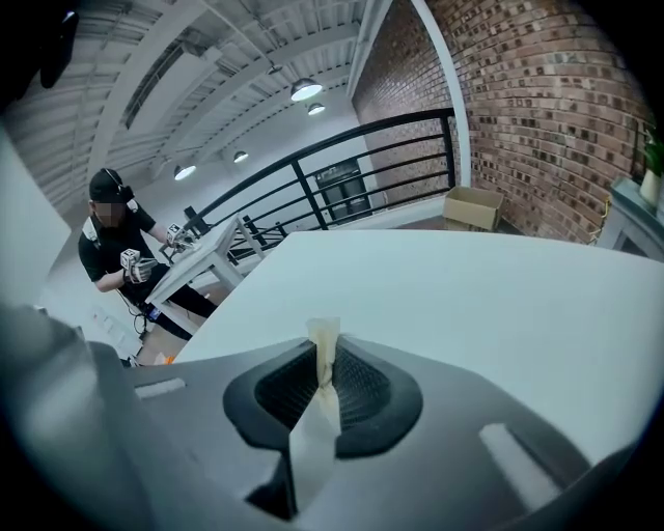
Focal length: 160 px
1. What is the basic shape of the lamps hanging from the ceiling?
Round domes
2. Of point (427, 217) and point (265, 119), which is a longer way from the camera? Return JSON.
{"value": "point (265, 119)"}
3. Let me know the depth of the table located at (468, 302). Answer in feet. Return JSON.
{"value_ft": 0.3}
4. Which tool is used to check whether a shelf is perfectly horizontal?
A spirit level
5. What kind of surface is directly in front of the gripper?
A plain white tabletop
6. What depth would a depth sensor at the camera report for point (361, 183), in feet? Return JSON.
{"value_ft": 18.7}
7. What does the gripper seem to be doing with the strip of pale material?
Holding it between its fingers
